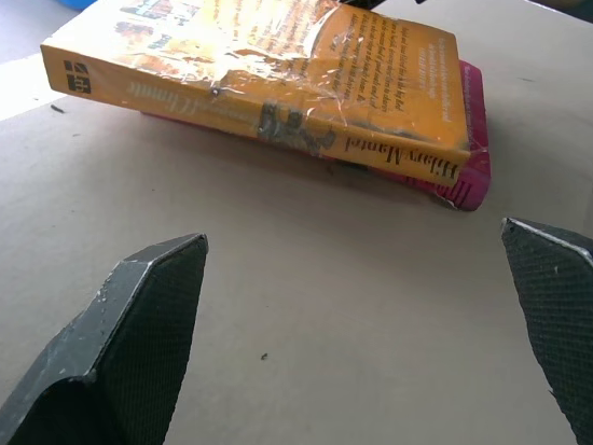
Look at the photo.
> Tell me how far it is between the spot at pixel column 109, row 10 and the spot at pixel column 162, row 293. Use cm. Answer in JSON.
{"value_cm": 21.9}
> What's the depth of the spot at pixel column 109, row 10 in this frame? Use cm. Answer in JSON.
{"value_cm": 23.5}
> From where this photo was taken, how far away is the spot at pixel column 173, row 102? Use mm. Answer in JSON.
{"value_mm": 209}
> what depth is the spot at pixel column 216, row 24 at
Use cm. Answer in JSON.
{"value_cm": 24.7}
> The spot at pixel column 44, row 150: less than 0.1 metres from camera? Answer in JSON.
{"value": false}
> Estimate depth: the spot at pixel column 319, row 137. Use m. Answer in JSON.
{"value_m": 0.208}
